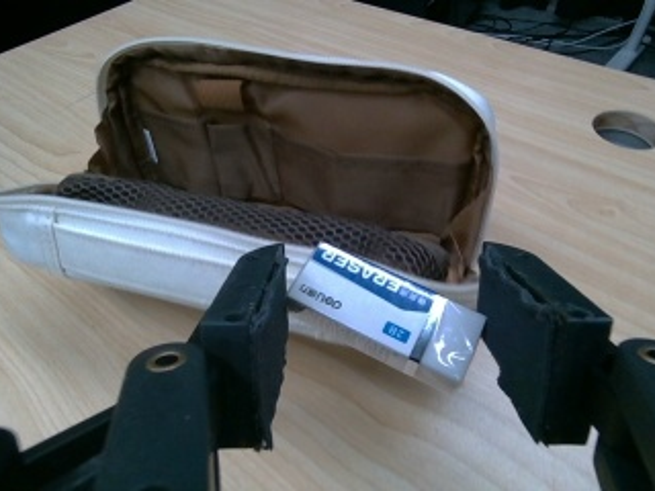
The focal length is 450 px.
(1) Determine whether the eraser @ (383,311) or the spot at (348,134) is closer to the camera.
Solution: The eraser @ (383,311).
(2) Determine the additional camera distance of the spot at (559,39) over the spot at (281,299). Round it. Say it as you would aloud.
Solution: One hundred sixty-five centimetres.
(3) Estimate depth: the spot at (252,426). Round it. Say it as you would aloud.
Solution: Seven centimetres.
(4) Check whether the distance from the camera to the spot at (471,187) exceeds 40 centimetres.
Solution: No.
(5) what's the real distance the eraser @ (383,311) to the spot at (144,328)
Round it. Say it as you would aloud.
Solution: Nineteen centimetres.
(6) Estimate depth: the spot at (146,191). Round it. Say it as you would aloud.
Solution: Twenty-one centimetres.
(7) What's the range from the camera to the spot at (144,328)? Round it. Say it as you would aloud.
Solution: Twenty-four centimetres.
